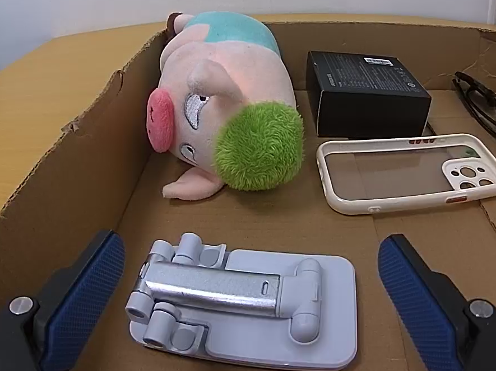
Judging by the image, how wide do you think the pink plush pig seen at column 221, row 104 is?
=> Probably around 9.5 centimetres.
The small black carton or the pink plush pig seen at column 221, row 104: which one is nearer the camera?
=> The pink plush pig is closer.
